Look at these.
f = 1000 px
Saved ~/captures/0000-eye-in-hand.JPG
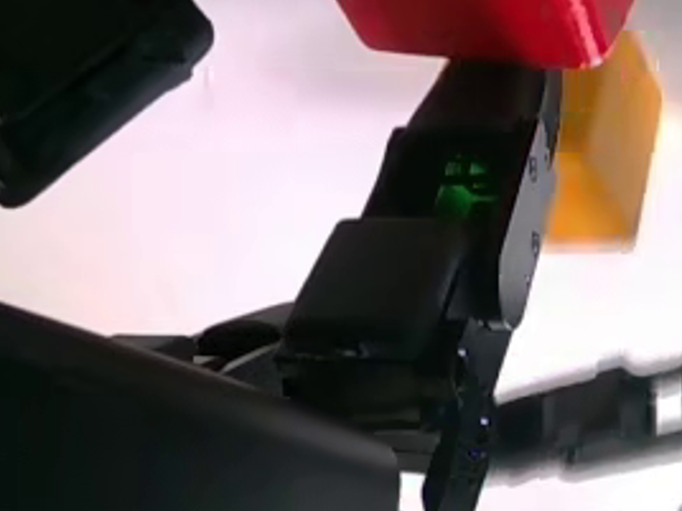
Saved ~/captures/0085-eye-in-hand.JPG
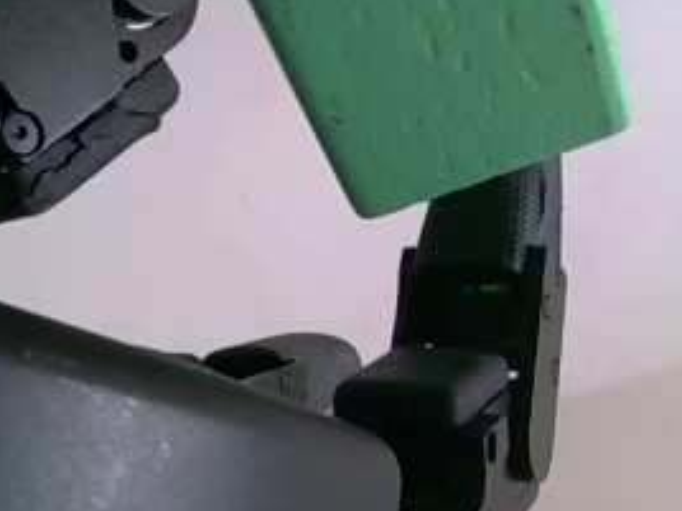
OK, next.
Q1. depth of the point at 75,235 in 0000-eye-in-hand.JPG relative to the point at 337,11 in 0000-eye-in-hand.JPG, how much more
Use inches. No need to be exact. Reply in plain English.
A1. Seen from the camera, the point at 75,235 in 0000-eye-in-hand.JPG lies further off than the point at 337,11 in 0000-eye-in-hand.JPG by about 8 inches.

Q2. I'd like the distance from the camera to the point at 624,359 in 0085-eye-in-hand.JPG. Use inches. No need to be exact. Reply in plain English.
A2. Along the camera's viewing axis, the point at 624,359 in 0085-eye-in-hand.JPG is 22 inches out.

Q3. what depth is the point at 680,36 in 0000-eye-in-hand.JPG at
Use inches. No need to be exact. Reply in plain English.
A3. The point at 680,36 in 0000-eye-in-hand.JPG is at a depth of 11 inches.

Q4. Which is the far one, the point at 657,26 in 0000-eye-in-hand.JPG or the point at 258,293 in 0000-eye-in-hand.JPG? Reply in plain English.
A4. Of the point at 657,26 in 0000-eye-in-hand.JPG and the point at 258,293 in 0000-eye-in-hand.JPG, the one farther from the camera is the point at 258,293 in 0000-eye-in-hand.JPG.

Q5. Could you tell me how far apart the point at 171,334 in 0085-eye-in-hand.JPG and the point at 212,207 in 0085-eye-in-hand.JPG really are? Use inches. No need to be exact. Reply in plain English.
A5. The point at 171,334 in 0085-eye-in-hand.JPG and the point at 212,207 in 0085-eye-in-hand.JPG sit about 3 inches from each other.

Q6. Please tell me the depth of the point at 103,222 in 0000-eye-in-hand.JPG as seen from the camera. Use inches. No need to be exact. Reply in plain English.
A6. The camera sees the point at 103,222 in 0000-eye-in-hand.JPG at a depth of 19 inches.

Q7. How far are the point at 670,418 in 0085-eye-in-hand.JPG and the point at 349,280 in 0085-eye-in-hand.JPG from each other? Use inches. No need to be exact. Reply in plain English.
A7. The Euclidean distance from the point at 670,418 in 0085-eye-in-hand.JPG to the point at 349,280 in 0085-eye-in-hand.JPG measures 11 inches.

